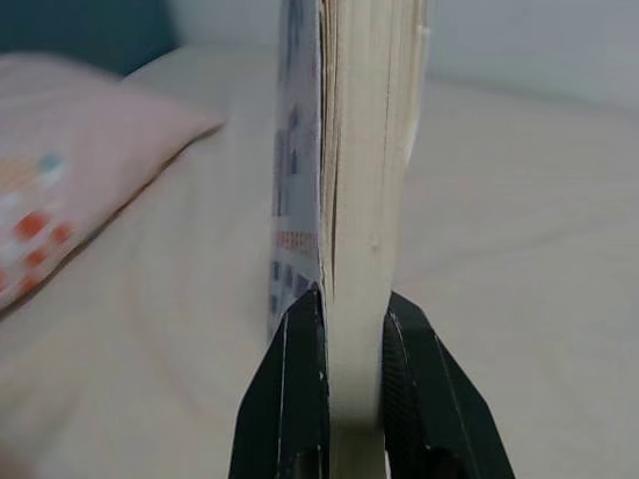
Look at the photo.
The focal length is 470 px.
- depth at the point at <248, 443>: 6.6 cm
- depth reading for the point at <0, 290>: 50.5 cm
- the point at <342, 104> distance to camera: 8.1 cm
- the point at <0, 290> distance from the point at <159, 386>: 21.9 cm
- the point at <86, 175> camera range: 61.6 cm
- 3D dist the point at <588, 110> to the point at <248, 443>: 89.2 cm
